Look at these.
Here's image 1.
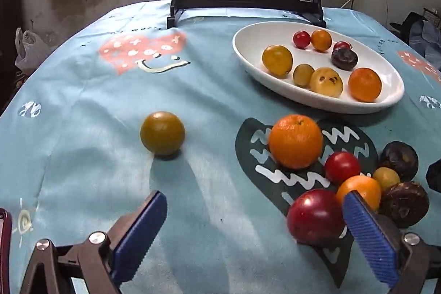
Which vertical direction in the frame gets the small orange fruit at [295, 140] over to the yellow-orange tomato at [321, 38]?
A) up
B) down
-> A)
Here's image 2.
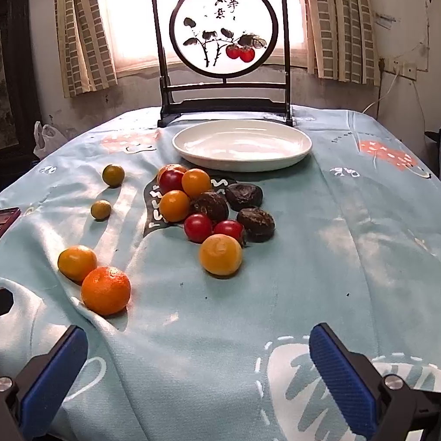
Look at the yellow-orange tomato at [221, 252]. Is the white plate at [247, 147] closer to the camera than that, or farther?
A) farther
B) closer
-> A)
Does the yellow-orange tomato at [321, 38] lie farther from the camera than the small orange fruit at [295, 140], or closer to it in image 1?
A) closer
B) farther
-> B)
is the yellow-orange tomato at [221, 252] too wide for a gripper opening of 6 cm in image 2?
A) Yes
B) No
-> B)
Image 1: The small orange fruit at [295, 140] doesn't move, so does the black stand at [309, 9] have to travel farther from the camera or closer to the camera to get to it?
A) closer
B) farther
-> A)
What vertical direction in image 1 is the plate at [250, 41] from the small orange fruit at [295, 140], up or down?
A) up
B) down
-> A)
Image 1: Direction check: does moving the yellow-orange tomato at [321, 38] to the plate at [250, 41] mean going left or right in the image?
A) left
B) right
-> A)
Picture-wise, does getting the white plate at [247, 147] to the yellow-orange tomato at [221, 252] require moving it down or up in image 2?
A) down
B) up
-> A)
